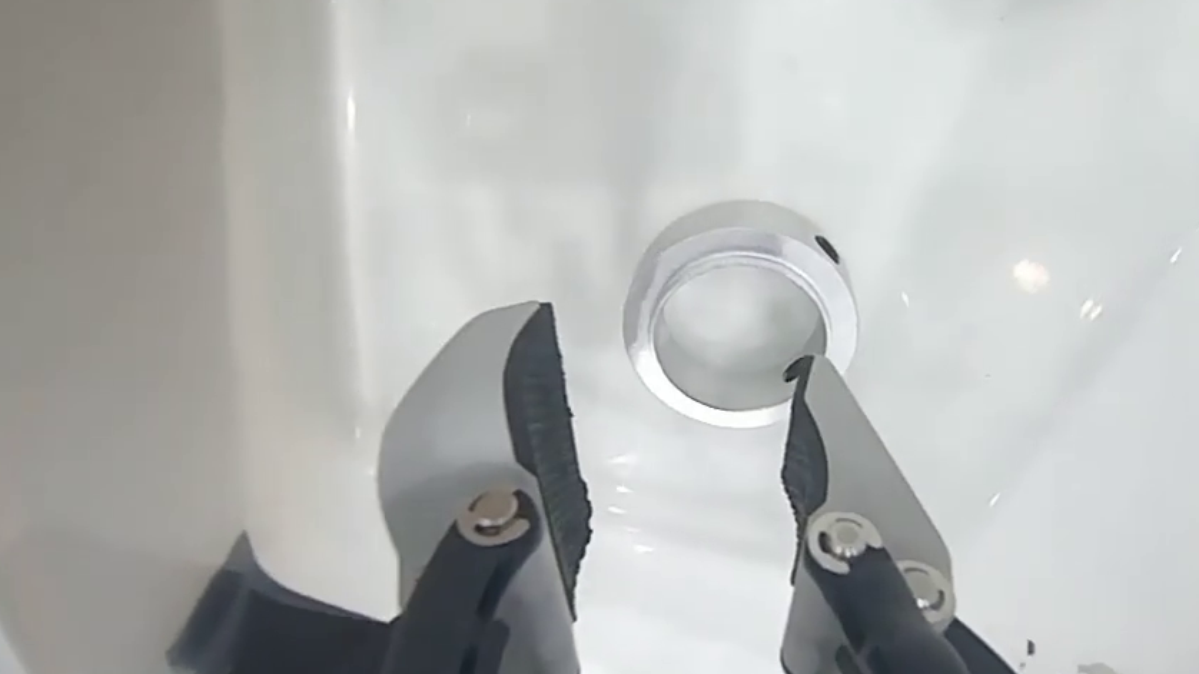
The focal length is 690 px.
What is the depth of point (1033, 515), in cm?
17.3
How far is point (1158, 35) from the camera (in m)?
0.12
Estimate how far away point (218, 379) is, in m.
0.16
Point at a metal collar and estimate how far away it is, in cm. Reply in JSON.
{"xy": [741, 316], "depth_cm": 15.8}
